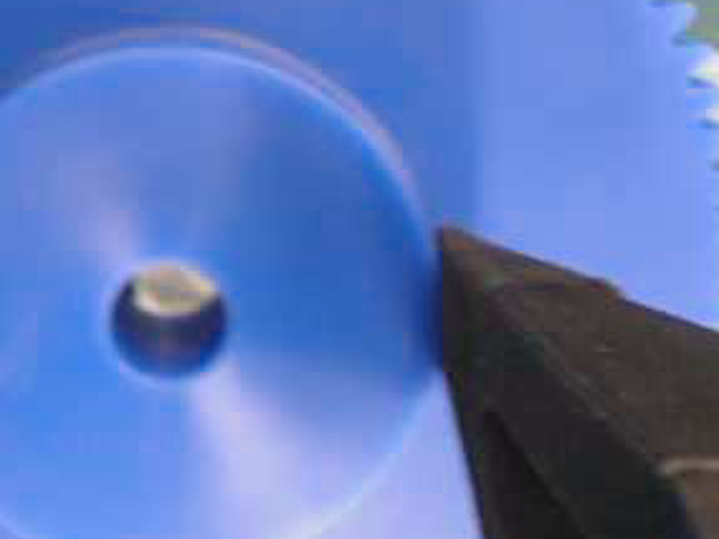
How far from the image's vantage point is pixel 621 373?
11.8 centimetres

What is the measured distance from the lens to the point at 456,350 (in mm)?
149

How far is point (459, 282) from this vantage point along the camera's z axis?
0.490ft

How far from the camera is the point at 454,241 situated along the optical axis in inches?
6.15

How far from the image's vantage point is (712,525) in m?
0.095
